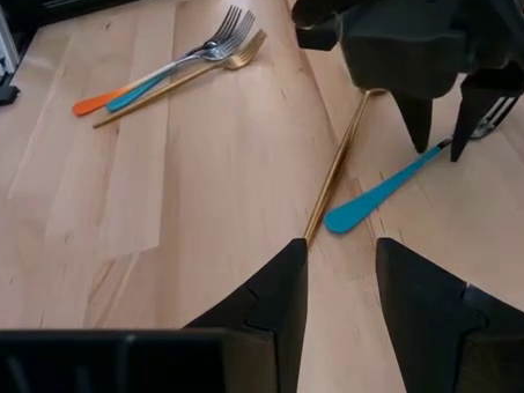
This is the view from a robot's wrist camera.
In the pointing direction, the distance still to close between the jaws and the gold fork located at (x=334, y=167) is 6 in.
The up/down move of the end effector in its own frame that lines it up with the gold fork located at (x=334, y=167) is 1 in down.
